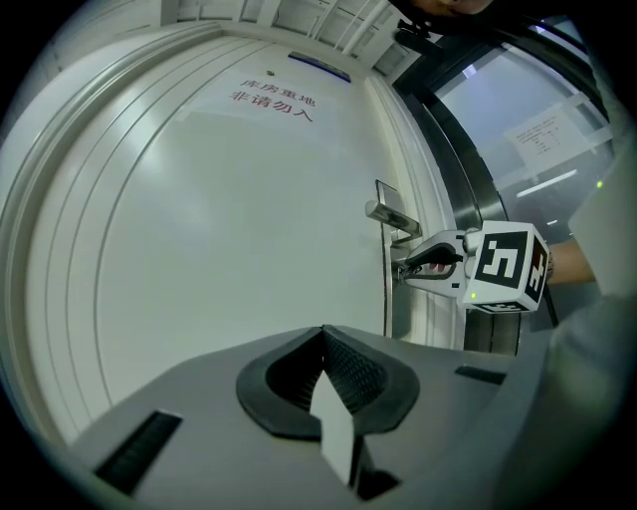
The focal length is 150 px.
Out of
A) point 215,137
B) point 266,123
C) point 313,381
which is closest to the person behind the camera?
point 313,381

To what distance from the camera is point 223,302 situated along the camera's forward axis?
147mm

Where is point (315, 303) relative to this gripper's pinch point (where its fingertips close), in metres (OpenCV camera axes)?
(-0.013, 0.012, 0.082)

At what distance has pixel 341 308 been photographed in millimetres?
207

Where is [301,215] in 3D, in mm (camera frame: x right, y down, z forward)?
(-26, -54, 209)

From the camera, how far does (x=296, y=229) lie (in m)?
0.201

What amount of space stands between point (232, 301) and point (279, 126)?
0.300 metres

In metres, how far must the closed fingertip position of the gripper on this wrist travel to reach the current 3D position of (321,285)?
0.092

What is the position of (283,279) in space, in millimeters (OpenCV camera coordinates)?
(-44, 32, 181)

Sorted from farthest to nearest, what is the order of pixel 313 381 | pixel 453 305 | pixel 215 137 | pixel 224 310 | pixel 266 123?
pixel 453 305
pixel 266 123
pixel 215 137
pixel 224 310
pixel 313 381

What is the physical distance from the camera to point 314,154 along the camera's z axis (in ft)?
0.794

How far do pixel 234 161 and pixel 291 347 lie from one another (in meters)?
0.237

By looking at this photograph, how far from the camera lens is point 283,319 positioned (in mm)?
171

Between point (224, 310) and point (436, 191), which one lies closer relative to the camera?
point (224, 310)

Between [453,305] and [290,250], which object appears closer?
[290,250]

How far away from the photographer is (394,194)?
0.311 metres

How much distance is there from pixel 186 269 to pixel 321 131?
34.0 cm

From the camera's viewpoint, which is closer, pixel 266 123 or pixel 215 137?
pixel 215 137

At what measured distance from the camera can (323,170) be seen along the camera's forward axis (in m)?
0.243

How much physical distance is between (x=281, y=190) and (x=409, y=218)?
0.198m

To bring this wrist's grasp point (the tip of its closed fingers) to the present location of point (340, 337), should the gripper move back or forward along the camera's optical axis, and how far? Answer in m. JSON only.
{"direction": "back", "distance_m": 0.023}

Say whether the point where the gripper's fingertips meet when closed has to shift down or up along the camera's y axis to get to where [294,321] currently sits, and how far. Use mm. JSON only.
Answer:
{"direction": "down", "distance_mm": 30}

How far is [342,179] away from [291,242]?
0.158 metres

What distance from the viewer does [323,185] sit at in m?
0.237

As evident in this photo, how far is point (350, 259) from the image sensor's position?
23.0 centimetres

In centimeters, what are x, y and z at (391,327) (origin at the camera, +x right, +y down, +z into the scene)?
(12.8, 13.0, 23.5)

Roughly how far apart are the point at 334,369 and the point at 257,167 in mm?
251
